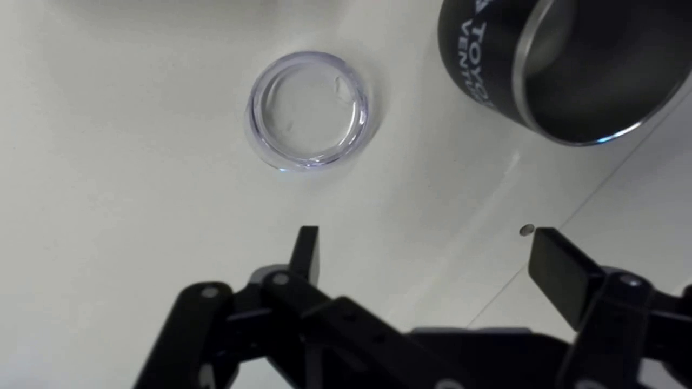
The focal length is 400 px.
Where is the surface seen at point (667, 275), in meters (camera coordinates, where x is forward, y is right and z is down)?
(0.426, 0.342, 0.085)

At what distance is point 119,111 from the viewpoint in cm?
24.1

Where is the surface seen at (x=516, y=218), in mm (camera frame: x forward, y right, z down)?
(345, 146, 19)

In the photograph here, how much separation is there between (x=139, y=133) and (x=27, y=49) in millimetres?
68

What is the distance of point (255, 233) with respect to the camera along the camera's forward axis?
1.001ft

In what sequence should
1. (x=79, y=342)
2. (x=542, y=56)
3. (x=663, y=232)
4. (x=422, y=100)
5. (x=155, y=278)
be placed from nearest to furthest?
1. (x=542, y=56)
2. (x=422, y=100)
3. (x=155, y=278)
4. (x=79, y=342)
5. (x=663, y=232)

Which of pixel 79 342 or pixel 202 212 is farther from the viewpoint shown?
pixel 79 342

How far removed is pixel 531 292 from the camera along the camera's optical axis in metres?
0.402

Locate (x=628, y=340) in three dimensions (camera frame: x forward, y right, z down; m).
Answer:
(0.084, 0.059, 0.031)

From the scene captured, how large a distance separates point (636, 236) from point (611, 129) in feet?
0.899

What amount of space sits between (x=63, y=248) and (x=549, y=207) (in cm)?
38.4

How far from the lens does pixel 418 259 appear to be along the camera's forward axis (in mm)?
350

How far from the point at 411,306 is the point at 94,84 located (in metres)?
0.309

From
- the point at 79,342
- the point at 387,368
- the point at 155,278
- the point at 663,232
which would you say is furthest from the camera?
the point at 663,232

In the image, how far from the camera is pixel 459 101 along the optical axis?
0.276 meters

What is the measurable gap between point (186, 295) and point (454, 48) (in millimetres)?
173

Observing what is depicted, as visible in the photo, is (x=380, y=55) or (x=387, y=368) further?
(x=380, y=55)

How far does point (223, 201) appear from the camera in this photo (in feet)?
0.939

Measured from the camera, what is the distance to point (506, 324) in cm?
42.4

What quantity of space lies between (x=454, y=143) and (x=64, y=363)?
37.6 cm

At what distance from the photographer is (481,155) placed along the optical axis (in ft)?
0.996

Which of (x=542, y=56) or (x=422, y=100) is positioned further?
(x=422, y=100)

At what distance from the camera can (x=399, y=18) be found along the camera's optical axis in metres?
0.240
